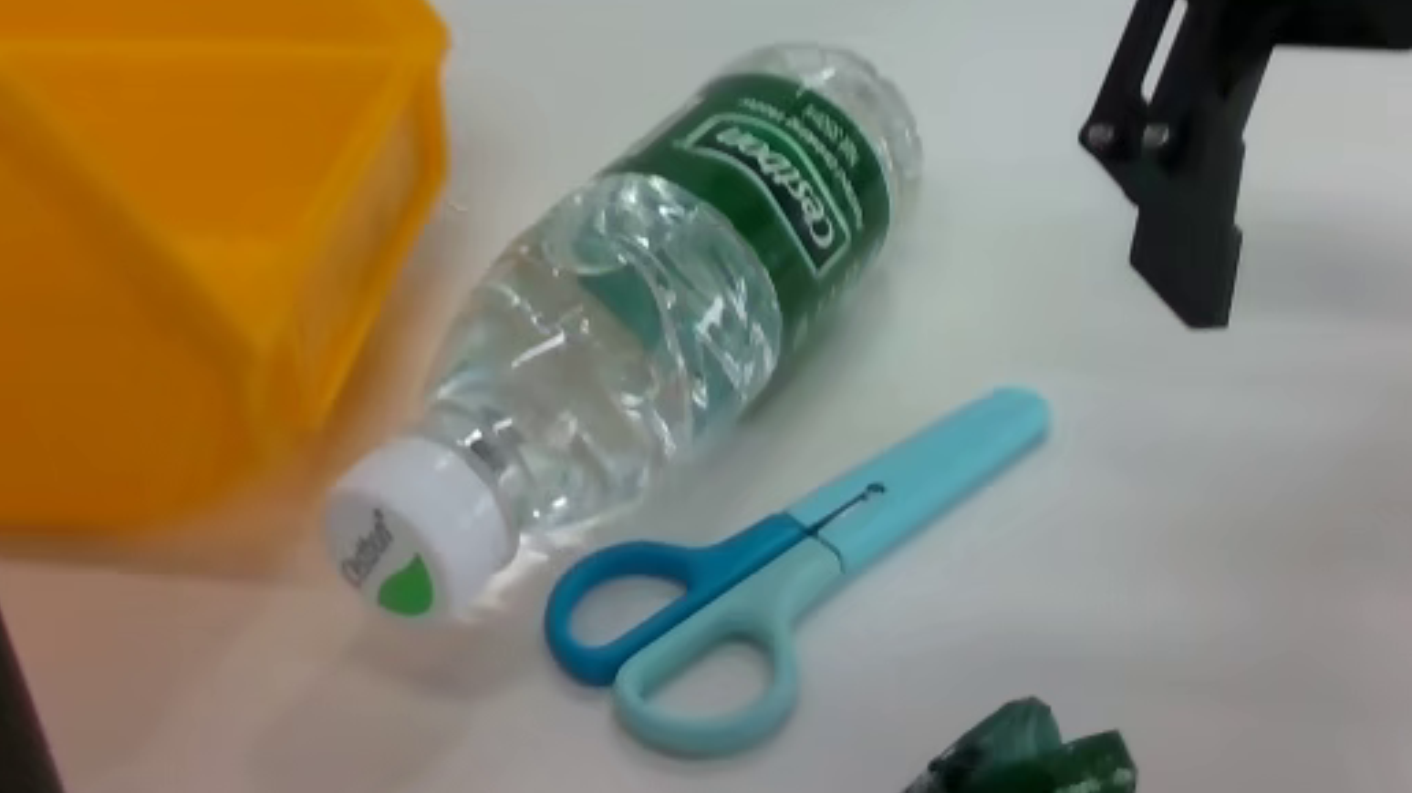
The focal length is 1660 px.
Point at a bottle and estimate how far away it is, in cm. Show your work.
Pixel: (622, 332)
Edge pixels: (521, 235), (719, 433)
Apparent span = sqrt((719 - 521)**2 + (433 - 235)**2) = 280 px
Real span ~ 5.9 cm
Depth = focal length * real span / apparent span = 1660 * 5.9 / 280 = 35.0 cm
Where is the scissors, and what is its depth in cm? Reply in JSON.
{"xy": [748, 583], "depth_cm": 32.2}
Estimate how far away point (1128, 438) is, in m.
0.362
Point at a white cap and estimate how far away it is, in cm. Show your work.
Pixel: (420, 534)
Edge pixels: (353, 466), (479, 592)
Apparent span = sqrt((479 - 353)**2 + (592 - 466)**2) = 178 px
Real span ~ 3.2 cm
Depth = focal length * real span / apparent span = 1660 * 3.2 / 178 = 29.8 cm
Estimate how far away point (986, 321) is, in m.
0.403
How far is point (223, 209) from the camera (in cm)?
44.2
